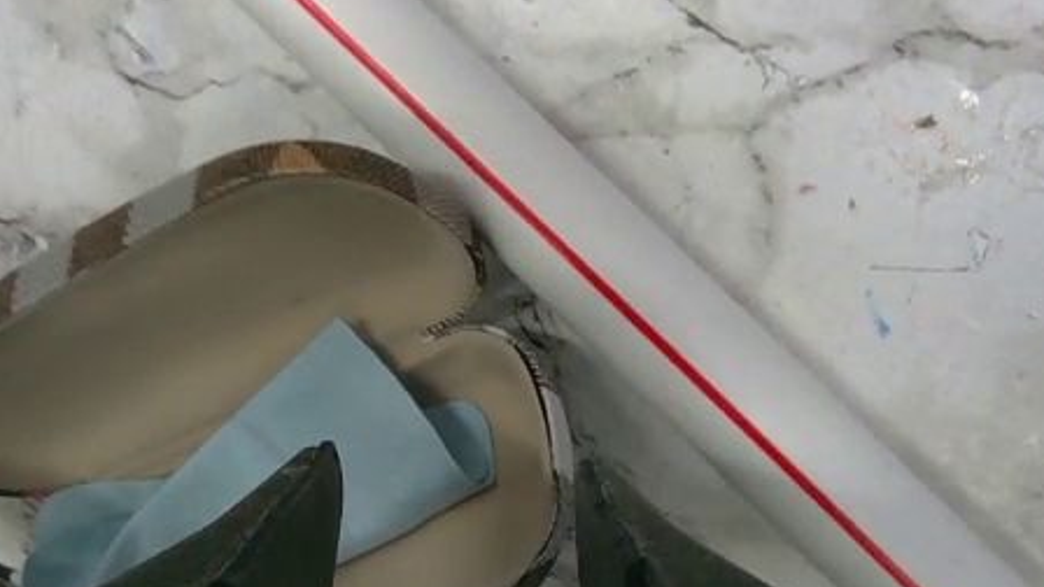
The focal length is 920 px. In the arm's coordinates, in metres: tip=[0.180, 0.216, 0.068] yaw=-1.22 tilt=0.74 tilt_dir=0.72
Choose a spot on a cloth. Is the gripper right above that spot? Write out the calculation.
Cloth: pixel (413, 460)
Where the gripper would land: (500, 440)
Offset right in the picture: about -0.015 m
Offset up in the picture: about -0.003 m
Picture right, in the arm's axes = (cos(yaw), sin(yaw)) = (cos(-1.22), sin(-1.22)) = (0.344, -0.939)
Picture up, in the arm's axes = (-sin(yaw), cos(yaw)) = (0.939, 0.344)
Move = offset right * picture right + offset up * picture up = -0.015 * (0.344, -0.939) + (-0.003) * (0.939, 0.344) = (-0.008, 0.013) m
Target = tip + move = (0.180, 0.216) + (-0.008, 0.013) = (0.172, 0.229) m
Distance to move = sqrt((-0.008)^2 + 0.013^2) = 0.015 m
Lined up (within 0.02 m)? 0.015 < 0.02, so yes
